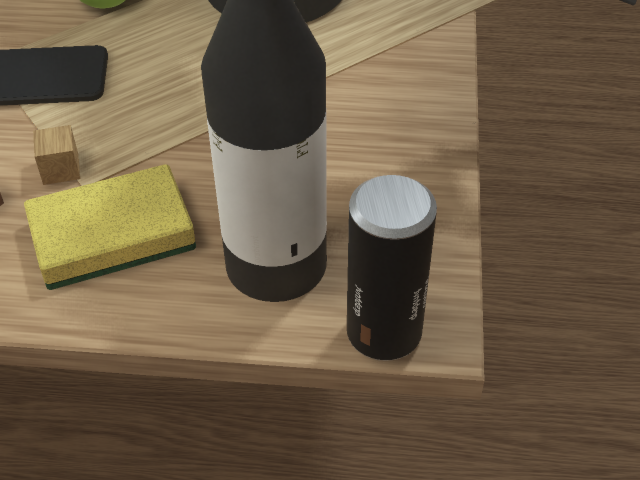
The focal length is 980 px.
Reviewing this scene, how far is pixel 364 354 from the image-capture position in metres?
0.670

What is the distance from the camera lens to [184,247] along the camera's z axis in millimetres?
736

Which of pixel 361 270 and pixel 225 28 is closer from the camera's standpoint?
pixel 225 28

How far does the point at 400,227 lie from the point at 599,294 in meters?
1.403

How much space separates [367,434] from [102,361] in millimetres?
1051

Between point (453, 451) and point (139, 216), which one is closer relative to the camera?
point (139, 216)

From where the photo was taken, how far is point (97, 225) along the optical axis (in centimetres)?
72.4

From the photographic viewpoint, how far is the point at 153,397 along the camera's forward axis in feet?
5.696

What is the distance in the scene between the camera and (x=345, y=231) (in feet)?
2.471

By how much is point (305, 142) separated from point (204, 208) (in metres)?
0.190

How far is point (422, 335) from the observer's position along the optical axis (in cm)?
68.7

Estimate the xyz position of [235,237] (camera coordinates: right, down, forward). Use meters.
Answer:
(-0.058, -0.002, 0.669)

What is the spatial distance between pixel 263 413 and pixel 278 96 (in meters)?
1.211

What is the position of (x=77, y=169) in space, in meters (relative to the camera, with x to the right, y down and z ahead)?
(-0.194, -0.057, 0.782)

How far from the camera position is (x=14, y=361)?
0.700m

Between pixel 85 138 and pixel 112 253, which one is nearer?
pixel 112 253

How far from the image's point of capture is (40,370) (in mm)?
1776
